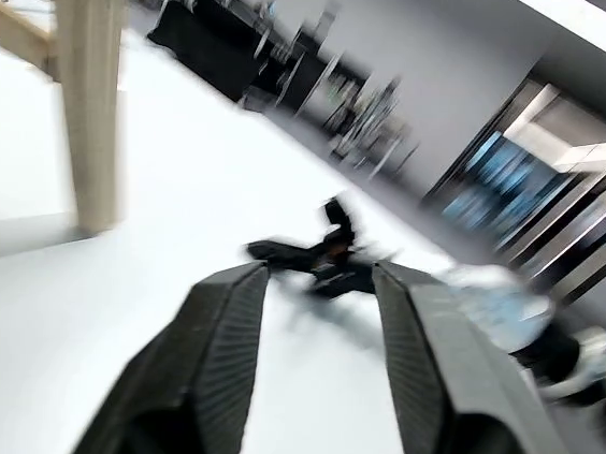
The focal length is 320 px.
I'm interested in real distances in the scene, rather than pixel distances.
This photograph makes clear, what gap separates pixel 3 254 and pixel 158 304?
0.089 meters

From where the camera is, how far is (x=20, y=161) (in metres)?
0.269

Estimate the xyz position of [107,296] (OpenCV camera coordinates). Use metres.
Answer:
(-0.122, 0.044, 0.208)

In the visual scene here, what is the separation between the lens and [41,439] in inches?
5.34

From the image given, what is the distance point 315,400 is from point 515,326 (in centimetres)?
18.3

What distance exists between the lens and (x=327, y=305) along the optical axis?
31.6 centimetres

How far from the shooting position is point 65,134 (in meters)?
0.210

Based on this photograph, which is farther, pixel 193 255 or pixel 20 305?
pixel 193 255

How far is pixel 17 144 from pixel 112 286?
0.558 feet

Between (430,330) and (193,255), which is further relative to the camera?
(193,255)

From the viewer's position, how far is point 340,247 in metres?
0.303

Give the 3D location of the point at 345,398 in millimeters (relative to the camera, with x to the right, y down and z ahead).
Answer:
(32, 129, 235)

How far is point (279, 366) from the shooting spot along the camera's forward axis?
229 mm

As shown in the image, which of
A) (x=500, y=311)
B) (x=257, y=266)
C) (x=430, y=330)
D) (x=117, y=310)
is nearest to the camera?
(x=430, y=330)

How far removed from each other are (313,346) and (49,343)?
17.0 centimetres

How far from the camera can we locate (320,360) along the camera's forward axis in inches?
9.97

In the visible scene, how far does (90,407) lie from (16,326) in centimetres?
5.8

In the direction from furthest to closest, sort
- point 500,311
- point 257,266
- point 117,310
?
point 500,311 > point 117,310 > point 257,266

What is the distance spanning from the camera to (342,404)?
229 mm

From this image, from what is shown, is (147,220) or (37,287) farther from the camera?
(147,220)

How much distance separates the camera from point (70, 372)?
16.2 centimetres

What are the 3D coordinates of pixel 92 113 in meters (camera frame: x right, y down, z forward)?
(-0.122, -0.066, 0.201)

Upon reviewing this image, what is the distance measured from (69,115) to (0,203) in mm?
85
